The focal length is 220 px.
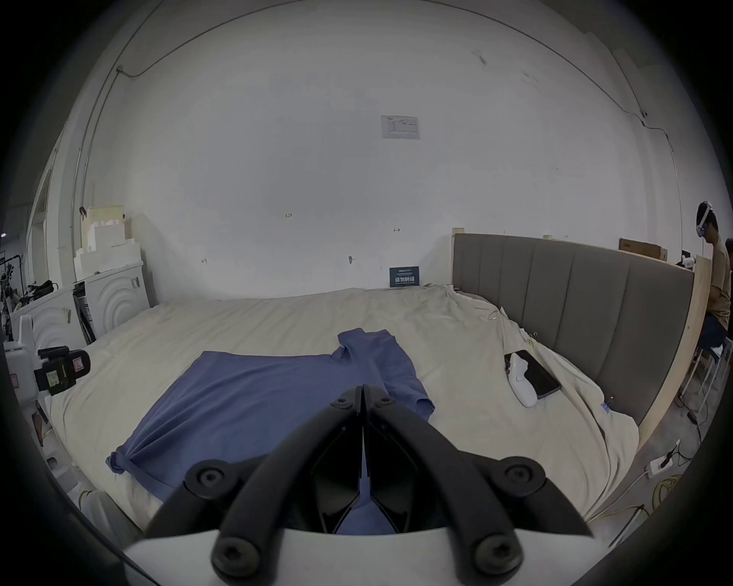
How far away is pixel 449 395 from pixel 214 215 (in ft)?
4.916

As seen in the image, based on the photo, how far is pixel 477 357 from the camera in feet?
1.575

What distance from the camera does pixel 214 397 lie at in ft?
1.210

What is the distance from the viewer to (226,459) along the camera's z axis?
23.9cm

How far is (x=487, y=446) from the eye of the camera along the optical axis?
0.260 metres

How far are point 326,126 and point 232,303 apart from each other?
3.760ft

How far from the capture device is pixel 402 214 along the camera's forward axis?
115.6 centimetres

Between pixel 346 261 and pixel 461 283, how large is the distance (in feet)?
2.081

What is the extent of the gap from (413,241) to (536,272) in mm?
775

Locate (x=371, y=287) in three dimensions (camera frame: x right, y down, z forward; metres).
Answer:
(0.028, -0.033, 1.258)

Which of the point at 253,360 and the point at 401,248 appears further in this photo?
the point at 401,248

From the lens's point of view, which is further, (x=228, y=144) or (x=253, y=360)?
(x=228, y=144)

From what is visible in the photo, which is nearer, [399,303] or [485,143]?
[399,303]

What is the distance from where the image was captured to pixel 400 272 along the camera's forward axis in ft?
4.074

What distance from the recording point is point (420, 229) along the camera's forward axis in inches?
46.46

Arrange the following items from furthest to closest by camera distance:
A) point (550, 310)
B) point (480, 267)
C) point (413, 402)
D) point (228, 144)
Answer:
point (228, 144)
point (480, 267)
point (550, 310)
point (413, 402)

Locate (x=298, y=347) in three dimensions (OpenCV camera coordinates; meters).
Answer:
(-0.203, 0.159, 0.610)

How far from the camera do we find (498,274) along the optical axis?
698 mm

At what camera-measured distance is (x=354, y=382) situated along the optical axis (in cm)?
44.4

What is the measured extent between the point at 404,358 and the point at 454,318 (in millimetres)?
301

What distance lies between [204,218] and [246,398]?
1.272 m

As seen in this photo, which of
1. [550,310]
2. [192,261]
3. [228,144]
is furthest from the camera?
[192,261]

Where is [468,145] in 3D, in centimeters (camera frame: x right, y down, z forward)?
(62.5, -91.5, 104.1)
